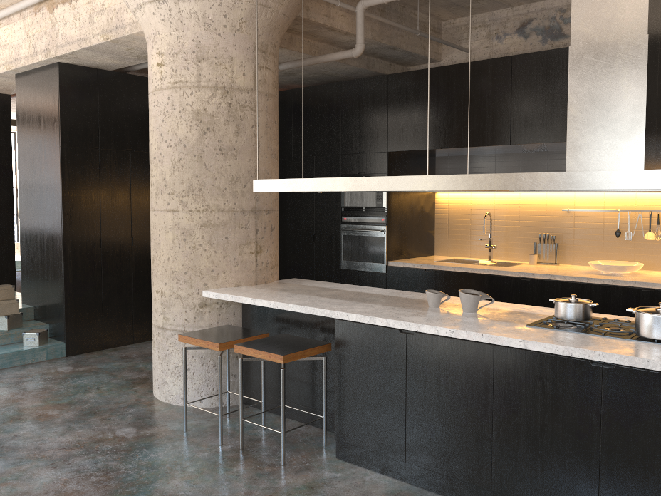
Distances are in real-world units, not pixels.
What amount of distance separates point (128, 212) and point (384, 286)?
298cm

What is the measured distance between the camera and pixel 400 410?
3.67 meters

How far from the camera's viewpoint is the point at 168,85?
4.92 m

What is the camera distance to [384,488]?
363cm

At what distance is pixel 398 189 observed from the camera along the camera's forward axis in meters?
3.86

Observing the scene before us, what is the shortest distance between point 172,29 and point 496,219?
418cm

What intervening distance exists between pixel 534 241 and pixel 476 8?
2699mm

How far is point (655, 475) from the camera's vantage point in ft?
9.12

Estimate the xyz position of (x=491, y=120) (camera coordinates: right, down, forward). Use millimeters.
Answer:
(1581, -1246, 6140)

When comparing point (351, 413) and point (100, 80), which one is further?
point (100, 80)

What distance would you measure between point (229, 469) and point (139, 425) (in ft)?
3.54

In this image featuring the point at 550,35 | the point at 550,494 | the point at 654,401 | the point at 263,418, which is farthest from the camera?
the point at 550,35

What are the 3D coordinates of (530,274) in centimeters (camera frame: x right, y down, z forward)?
(191, 25, 600)

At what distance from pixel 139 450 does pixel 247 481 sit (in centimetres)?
90

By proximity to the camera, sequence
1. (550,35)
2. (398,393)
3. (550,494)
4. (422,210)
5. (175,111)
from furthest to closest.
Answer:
1. (422,210)
2. (550,35)
3. (175,111)
4. (398,393)
5. (550,494)

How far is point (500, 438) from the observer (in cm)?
326

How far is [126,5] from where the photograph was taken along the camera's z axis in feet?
17.1

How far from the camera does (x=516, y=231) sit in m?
7.11

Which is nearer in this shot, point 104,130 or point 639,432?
point 639,432

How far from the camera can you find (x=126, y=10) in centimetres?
530

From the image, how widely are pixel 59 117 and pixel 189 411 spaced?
11.2ft

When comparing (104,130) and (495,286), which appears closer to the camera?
(495,286)

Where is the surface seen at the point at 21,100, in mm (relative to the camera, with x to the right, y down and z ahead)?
(-3400, -1626, 6982)
